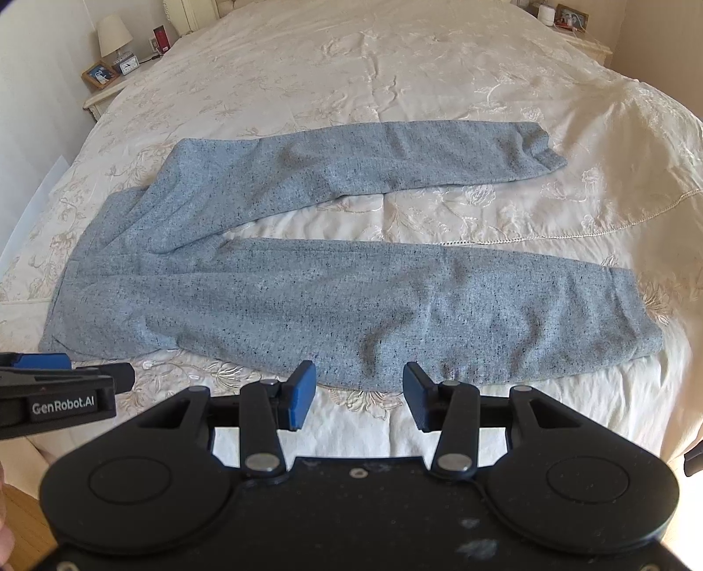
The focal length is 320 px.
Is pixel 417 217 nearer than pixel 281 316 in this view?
No

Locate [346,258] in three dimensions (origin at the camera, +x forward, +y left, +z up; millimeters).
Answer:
(378, 17, 35)

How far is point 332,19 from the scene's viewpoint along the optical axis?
922mm

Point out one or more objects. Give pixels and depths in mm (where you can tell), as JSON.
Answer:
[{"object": "embroidered cream bedspread", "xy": [395, 66], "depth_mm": 654}, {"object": "nightstand", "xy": [103, 94]}]

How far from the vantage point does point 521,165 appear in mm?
452

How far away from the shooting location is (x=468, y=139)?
48.6 centimetres

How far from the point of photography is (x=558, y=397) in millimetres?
282

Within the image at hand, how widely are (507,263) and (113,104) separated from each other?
1257 mm

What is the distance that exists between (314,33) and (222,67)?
13.34 inches

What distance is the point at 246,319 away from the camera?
0.329 m

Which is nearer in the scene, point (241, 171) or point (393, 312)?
point (393, 312)

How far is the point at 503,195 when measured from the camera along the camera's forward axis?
1.401 ft

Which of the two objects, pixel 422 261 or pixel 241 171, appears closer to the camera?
pixel 422 261

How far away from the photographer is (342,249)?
0.379 m

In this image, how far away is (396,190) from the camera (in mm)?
433

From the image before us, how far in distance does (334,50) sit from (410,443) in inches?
37.38

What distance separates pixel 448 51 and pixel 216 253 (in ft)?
2.642

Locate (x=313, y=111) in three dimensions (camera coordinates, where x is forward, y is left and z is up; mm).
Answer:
(549, 90, 332)
